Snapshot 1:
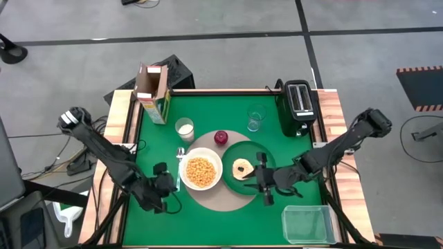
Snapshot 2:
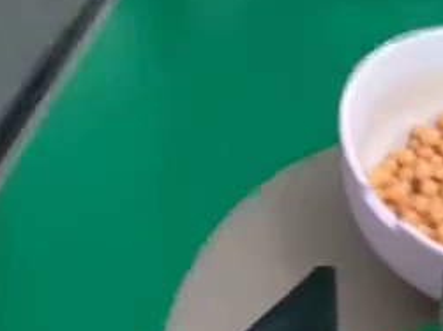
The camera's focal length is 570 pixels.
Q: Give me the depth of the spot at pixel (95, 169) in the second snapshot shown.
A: 407 mm
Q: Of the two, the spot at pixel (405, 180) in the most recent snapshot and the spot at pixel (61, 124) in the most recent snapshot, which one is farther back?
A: The spot at pixel (61, 124) in the most recent snapshot
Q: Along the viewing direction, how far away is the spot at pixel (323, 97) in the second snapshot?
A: 445 mm
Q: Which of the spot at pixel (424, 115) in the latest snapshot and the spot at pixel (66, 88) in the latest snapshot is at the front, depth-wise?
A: The spot at pixel (424, 115) in the latest snapshot
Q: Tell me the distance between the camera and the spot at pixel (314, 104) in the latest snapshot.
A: 439 mm
